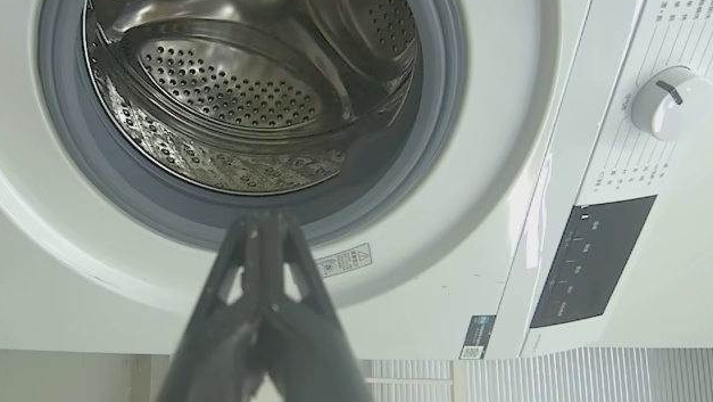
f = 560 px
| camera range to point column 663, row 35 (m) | 0.454 |
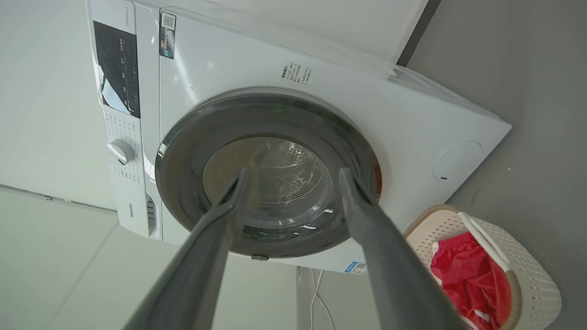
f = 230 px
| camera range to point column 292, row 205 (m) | 0.639 |
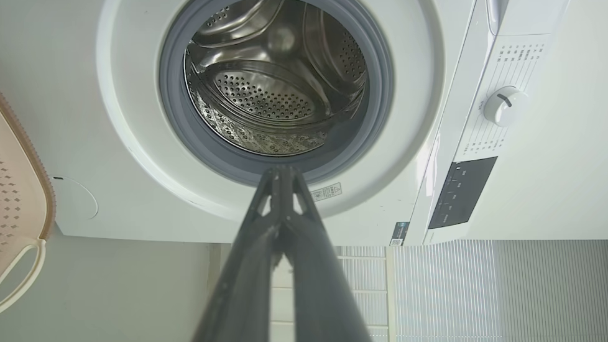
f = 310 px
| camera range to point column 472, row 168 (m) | 0.534 |
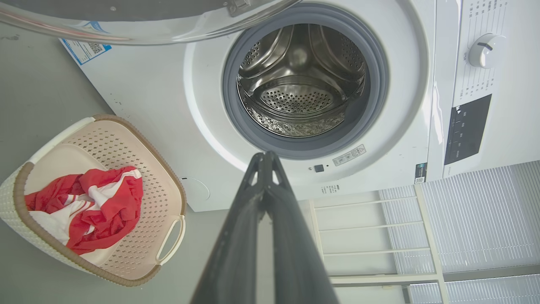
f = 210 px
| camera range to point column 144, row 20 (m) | 0.237 |
